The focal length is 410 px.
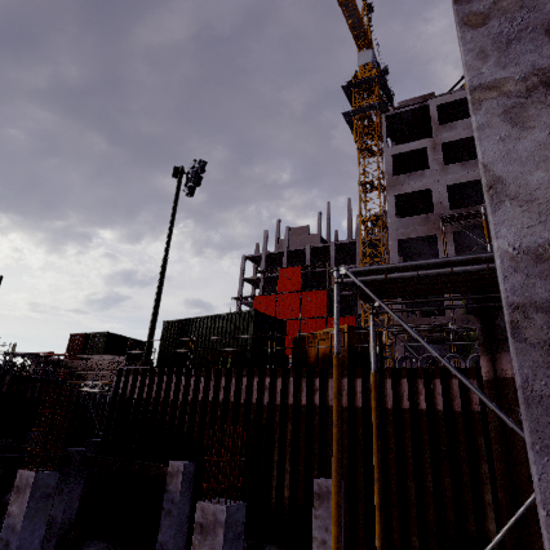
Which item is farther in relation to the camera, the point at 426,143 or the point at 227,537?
the point at 426,143

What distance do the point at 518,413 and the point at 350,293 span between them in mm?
54213

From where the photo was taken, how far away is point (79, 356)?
134ft

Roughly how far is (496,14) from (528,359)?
5.44ft

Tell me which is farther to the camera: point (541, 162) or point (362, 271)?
point (362, 271)

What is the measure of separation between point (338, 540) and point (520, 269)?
3632 millimetres

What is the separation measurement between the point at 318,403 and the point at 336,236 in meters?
63.5

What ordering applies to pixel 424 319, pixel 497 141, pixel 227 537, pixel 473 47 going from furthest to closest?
1. pixel 424 319
2. pixel 227 537
3. pixel 473 47
4. pixel 497 141

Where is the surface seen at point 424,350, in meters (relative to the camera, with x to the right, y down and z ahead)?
(12.00, 5.93, 33.84)

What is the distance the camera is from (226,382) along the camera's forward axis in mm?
16696

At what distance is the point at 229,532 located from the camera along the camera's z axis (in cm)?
714

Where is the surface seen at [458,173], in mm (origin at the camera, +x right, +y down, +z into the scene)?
(14245, -7901, 31240)

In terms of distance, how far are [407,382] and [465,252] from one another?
24.9 meters

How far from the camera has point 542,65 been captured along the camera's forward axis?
1737 millimetres

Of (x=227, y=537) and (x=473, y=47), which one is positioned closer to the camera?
(x=473, y=47)

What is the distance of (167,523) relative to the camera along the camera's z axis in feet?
43.3

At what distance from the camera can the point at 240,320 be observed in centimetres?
1862

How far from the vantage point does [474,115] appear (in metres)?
1.82

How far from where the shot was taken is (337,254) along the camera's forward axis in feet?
217

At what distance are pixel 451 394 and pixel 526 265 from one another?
1270 centimetres

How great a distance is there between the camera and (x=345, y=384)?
14386 millimetres

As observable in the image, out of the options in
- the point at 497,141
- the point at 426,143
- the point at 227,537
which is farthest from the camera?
the point at 426,143

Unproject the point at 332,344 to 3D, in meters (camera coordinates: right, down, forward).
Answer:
(2.26, 2.64, 16.49)
